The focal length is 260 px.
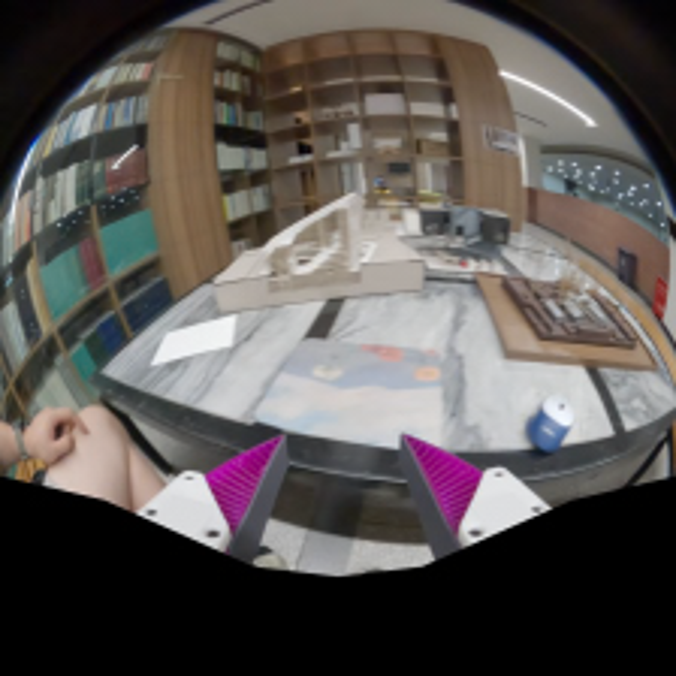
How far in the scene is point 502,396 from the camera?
337 mm

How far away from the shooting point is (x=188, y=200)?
4.985ft

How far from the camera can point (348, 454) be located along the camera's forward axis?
0.965 ft

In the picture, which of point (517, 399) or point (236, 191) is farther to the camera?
point (236, 191)

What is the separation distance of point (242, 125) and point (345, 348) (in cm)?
294.2

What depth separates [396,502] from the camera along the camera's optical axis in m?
0.60

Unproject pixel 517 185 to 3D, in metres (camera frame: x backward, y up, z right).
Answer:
(-2.085, 1.743, 2.052)

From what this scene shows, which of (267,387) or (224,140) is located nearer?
(267,387)

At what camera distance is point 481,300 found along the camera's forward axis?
0.61m

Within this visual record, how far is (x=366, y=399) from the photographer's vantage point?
0.37m

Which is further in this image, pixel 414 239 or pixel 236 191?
pixel 236 191

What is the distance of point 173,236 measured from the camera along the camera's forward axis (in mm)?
1452

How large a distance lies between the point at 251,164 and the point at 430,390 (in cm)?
290.6

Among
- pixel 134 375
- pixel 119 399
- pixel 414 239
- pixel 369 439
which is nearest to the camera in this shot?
pixel 369 439

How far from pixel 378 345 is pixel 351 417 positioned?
17.5cm

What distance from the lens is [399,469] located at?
0.884ft

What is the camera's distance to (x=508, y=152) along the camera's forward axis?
6.232ft

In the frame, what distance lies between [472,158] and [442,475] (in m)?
3.17

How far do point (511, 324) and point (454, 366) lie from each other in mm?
213

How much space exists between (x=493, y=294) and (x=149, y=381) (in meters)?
0.85

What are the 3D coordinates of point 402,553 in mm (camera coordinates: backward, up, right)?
(-470, -538, 160)

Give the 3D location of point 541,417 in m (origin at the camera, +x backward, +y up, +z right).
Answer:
(-0.253, -0.105, 0.265)

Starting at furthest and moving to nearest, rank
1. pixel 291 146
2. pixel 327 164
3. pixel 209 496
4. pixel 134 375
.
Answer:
1. pixel 291 146
2. pixel 327 164
3. pixel 134 375
4. pixel 209 496
